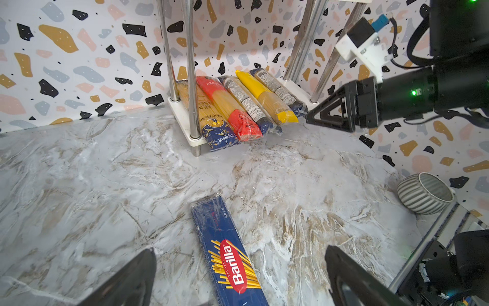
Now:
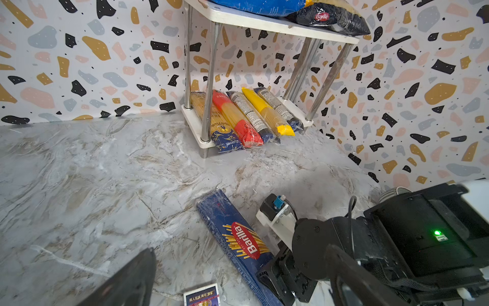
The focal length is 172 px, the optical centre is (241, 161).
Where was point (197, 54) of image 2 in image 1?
[180, 35]
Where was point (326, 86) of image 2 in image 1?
[333, 60]
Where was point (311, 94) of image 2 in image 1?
[315, 71]
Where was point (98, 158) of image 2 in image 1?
[77, 167]
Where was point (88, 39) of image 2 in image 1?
[46, 28]
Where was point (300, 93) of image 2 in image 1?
[302, 71]
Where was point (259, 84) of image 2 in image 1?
[256, 65]
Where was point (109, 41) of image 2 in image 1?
[72, 28]
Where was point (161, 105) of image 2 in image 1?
[147, 99]
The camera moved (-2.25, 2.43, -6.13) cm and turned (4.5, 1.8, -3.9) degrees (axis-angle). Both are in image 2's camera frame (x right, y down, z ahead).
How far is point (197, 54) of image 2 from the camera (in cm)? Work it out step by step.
In image 1: (180, 35)
Lens distortion: small, but non-square pixels can throw off triangulation
Estimated depth ≈ 60.0 cm
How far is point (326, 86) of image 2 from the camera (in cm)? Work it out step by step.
In image 1: (333, 60)
Lens distortion: small, but non-square pixels can throw off triangulation
Estimated depth ≈ 61.7 cm
